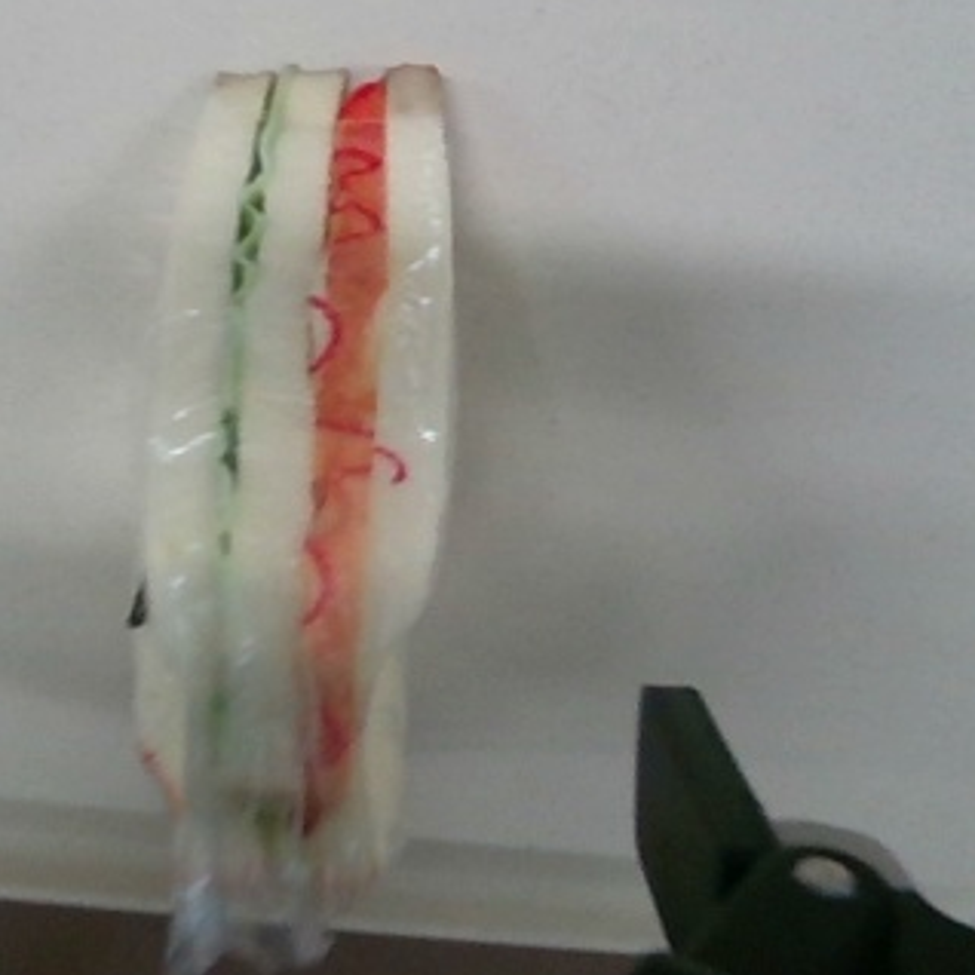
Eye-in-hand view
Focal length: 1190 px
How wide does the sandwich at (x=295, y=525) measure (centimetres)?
5 cm
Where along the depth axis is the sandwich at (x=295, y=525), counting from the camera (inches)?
7 in
